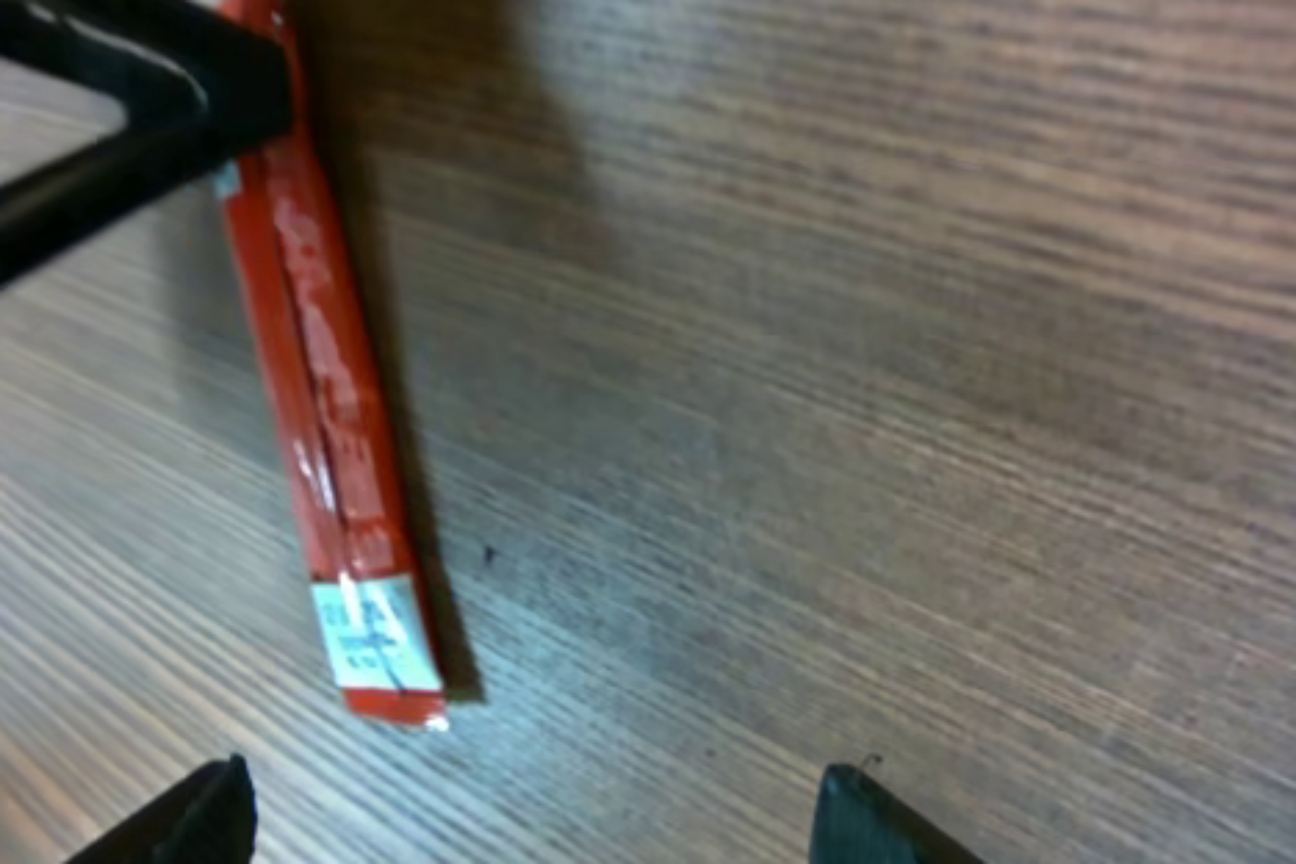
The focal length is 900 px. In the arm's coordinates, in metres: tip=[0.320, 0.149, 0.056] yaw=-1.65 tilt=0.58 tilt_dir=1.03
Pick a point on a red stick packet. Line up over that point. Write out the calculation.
Red stick packet: pixel (292, 253)
Spot straight below the gripper: (734, 621)
Error right in the image ≈ -0.092 m
Error up in the image ≈ 0.063 m
Image right, in the arm's axes = (cos(yaw), sin(yaw)) = (cos(-1.65), sin(-1.65)) = (-0.079, -0.997)
Image up, in the arm's axes = (-sin(yaw), cos(yaw)) = (0.997, -0.079)
Move = error right · image right + error up · image up = -0.092 · (-0.079, -0.997) + 0.063 · (0.997, -0.079) = (0.070, 0.087) m
Goal = tip + move = (0.320, 0.149) + (0.070, 0.087) = (0.390, 0.236) m
Distance to move = √(0.070² + 0.087²) = 0.112 m
Already lined up (within 0.02 m)? 0.112 ≥ 0.02, so no
